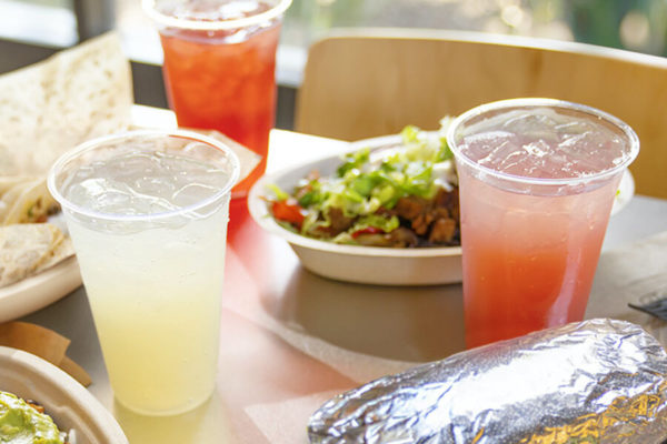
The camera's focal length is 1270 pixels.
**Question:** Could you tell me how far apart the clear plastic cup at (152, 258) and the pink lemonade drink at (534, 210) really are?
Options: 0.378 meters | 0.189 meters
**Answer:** 0.189 meters

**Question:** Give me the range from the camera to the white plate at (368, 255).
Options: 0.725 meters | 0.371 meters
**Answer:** 0.725 meters

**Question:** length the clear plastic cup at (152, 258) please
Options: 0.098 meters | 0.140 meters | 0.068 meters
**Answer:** 0.140 meters

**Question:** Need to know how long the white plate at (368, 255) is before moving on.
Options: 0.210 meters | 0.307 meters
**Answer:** 0.210 meters

